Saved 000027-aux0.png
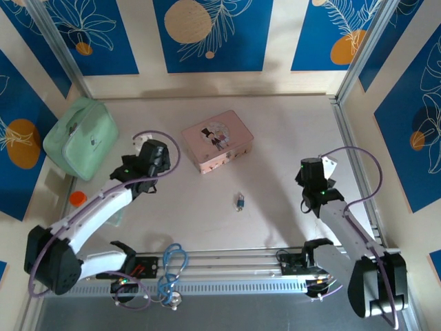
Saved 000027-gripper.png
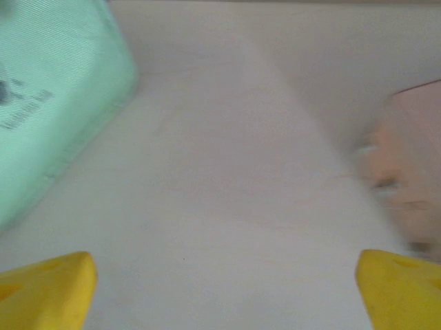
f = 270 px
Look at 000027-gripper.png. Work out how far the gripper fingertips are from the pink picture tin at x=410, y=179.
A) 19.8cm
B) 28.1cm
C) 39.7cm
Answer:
A)
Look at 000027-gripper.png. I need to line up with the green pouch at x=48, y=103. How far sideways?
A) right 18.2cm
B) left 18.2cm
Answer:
B)
